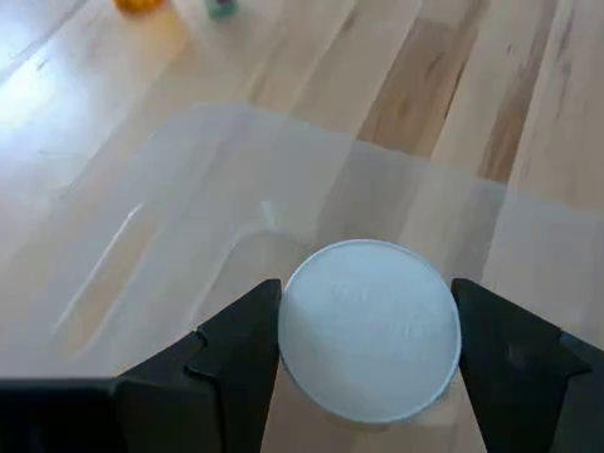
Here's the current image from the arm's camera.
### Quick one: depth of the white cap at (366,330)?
Approx. 4 in.

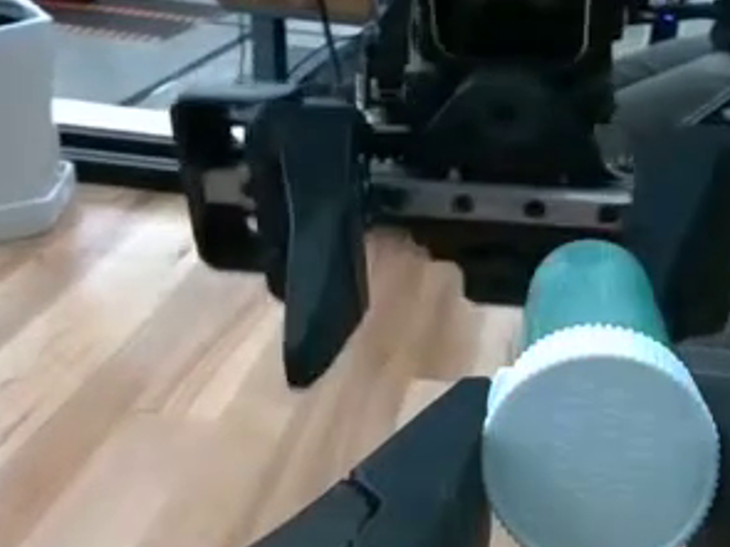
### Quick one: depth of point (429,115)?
Approx. 8 in.

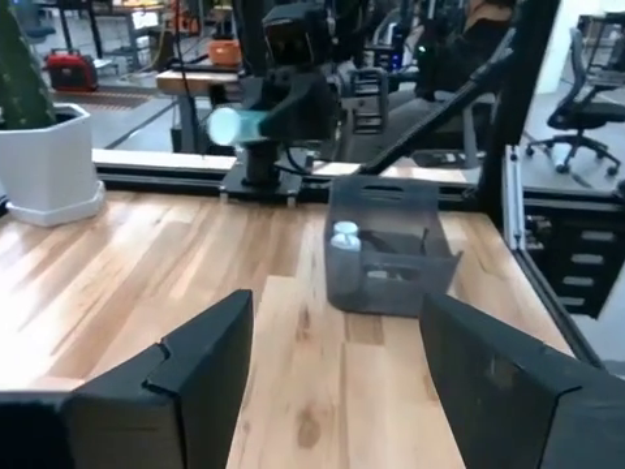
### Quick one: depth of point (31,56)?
Approx. 21 in.

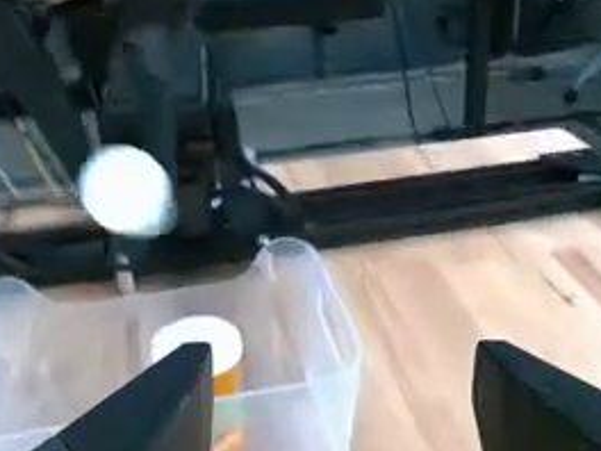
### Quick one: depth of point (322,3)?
Approx. 35 in.

